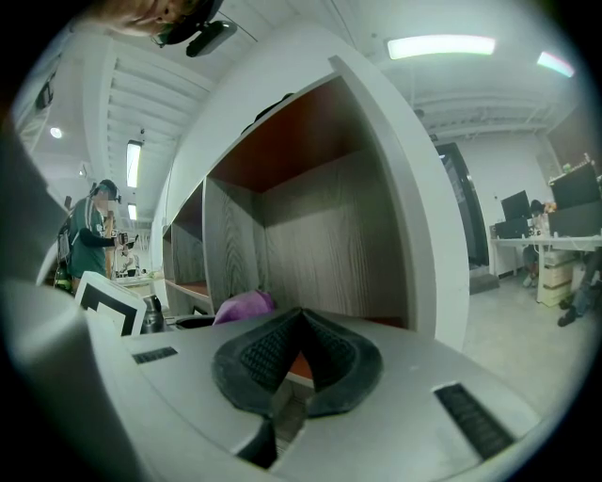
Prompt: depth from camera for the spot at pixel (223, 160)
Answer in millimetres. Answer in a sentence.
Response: The spot at pixel (223, 160) appears at a camera distance of 184 mm.

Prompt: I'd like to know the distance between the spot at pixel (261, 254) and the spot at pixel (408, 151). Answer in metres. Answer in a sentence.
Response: The distance separating the spot at pixel (261, 254) and the spot at pixel (408, 151) is roughly 0.323 m.

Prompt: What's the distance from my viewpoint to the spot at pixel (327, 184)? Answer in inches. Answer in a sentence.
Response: The range from the camera to the spot at pixel (327, 184) is 9.2 in.

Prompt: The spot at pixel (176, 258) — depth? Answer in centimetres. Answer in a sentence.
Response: Along the camera's viewing axis, the spot at pixel (176, 258) is 36.4 cm out.

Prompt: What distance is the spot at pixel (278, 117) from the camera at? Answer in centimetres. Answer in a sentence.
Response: The spot at pixel (278, 117) has a depth from the camera of 13.1 cm.

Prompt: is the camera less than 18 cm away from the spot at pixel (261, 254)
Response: No.

